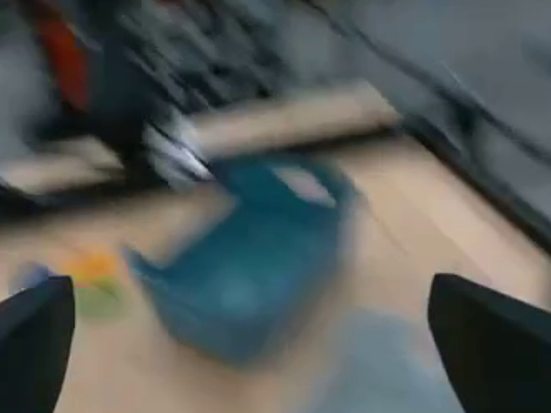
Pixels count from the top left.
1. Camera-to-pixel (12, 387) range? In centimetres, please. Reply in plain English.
I'd say 7.4 cm.
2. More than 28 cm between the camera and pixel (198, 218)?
Yes
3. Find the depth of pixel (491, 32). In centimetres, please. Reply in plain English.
Looks like 328.9 cm.
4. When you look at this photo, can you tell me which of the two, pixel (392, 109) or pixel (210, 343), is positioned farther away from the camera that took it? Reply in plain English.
The farther one is pixel (392, 109).
